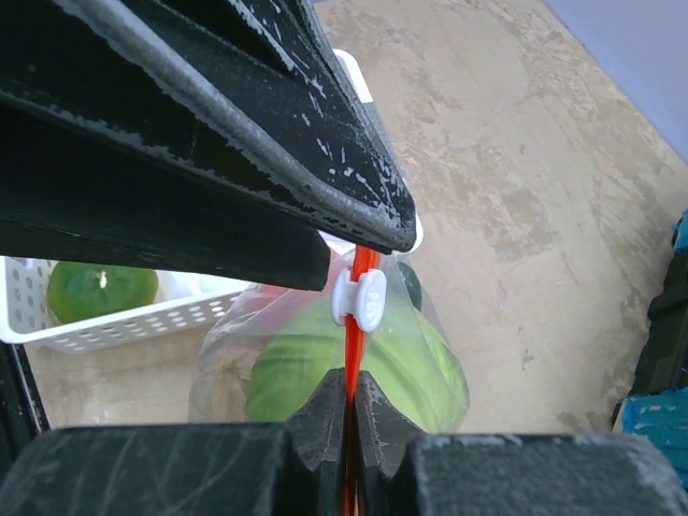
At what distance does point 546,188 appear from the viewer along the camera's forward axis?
504mm

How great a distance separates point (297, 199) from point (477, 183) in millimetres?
444

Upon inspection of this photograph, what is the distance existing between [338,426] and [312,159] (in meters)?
0.05

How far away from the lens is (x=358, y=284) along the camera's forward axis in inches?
4.52

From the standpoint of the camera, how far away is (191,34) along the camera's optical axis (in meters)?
0.07

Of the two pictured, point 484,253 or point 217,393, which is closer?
point 217,393

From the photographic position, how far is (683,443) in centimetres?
27.6

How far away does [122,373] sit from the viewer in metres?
0.37

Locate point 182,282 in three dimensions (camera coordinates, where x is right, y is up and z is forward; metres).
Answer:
(-0.137, -0.021, 0.398)

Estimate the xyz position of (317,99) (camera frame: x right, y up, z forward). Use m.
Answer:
(-0.005, 0.029, 0.085)

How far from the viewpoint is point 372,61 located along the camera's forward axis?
54.5cm

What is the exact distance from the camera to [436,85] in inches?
21.40

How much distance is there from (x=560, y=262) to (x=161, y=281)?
0.38 meters

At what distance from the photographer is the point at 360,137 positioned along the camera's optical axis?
9.1cm

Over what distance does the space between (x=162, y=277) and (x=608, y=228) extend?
45.2 cm

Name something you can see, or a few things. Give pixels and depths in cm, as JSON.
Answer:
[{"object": "zipper", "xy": [355, 349], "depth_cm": 11.8}, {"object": "green round fruit", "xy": [101, 290], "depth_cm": 33.6}]

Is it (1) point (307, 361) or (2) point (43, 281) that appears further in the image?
(2) point (43, 281)

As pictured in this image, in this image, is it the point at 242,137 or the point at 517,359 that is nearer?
the point at 242,137
